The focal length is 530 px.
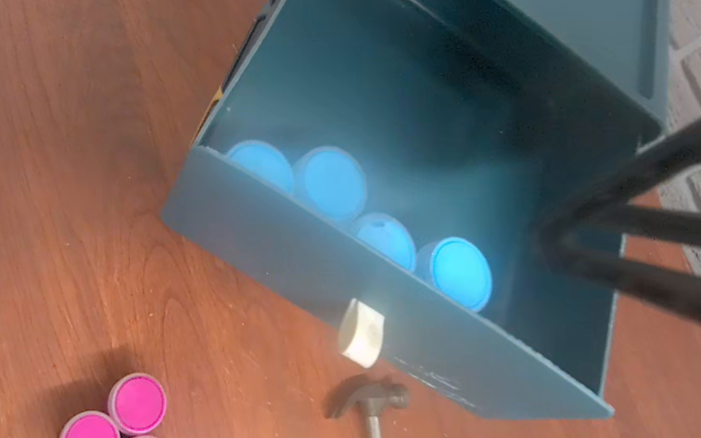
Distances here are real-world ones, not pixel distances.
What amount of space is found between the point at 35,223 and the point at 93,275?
0.165ft

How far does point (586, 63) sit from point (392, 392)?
0.782 ft

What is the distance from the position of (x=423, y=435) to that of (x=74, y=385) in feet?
0.859

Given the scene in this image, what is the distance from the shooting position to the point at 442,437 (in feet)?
1.418

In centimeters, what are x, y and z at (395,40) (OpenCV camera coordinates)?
(2.2, -9.9, 34.3)

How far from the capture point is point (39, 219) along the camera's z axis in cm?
32.1

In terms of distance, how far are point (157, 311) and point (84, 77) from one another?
0.580 feet

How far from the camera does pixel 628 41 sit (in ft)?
1.000

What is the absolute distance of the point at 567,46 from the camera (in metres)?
0.274

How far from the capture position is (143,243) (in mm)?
356

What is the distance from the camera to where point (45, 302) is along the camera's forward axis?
1.004 feet

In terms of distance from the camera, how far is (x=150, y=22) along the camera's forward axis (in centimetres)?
42.4

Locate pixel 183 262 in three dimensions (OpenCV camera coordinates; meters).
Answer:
(-0.121, 0.030, 0.367)

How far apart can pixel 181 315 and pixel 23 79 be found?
197 millimetres

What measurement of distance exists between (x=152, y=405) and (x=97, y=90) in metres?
0.225

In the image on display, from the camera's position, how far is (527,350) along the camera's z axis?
8.55 inches

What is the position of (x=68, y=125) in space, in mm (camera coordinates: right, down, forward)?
(-203, -64, 356)

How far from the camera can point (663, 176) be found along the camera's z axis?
220 millimetres
